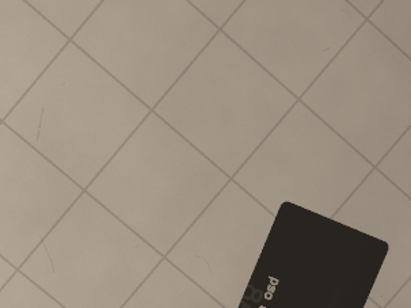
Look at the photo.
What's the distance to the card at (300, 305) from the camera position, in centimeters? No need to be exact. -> About 25cm from the camera.
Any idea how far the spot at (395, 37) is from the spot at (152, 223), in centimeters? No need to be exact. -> It comes to 14cm.
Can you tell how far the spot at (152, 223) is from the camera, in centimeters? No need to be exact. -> It's about 25cm away.
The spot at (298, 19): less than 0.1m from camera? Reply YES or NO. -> NO.
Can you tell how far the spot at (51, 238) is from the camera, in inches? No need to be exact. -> Around 10in.
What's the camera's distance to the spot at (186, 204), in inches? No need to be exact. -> It's roughly 10in from the lens.
